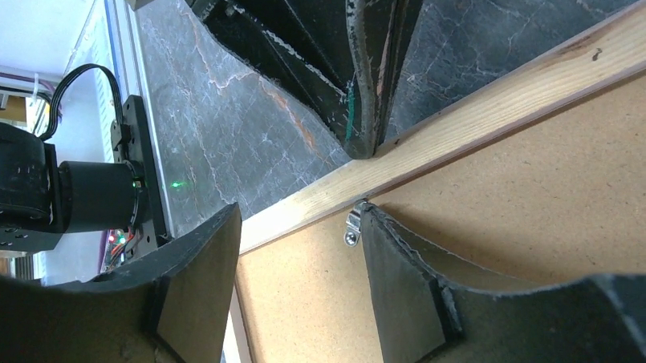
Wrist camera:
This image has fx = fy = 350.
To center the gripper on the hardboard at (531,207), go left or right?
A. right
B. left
A.
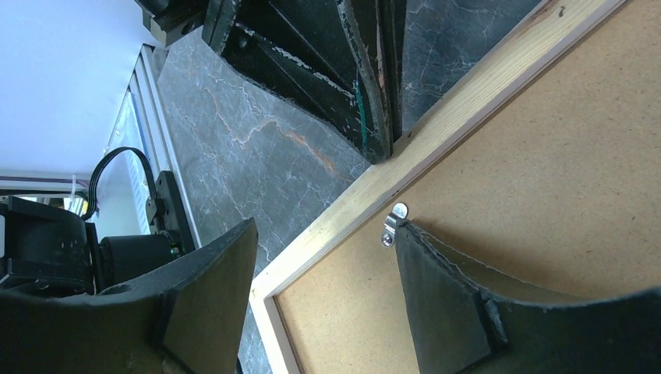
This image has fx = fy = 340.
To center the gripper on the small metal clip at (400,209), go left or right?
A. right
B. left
A.
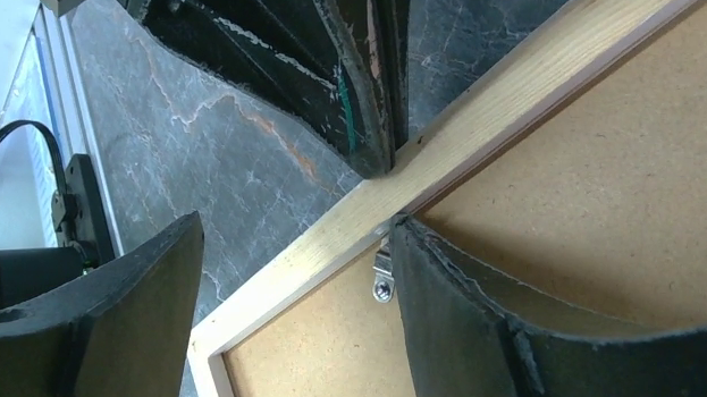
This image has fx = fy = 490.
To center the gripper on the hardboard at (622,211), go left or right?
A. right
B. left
A.
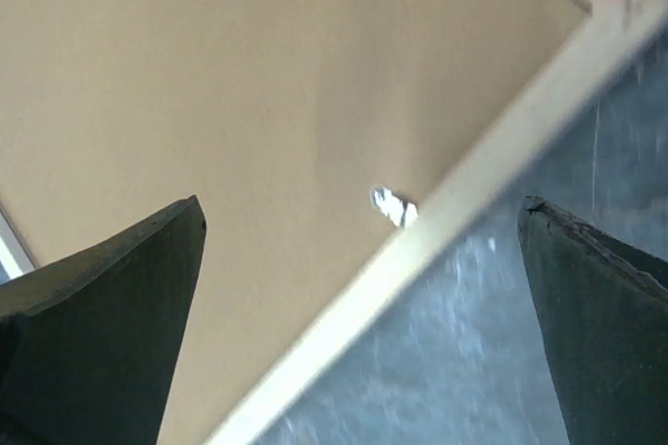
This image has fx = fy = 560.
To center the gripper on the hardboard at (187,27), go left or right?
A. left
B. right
A.
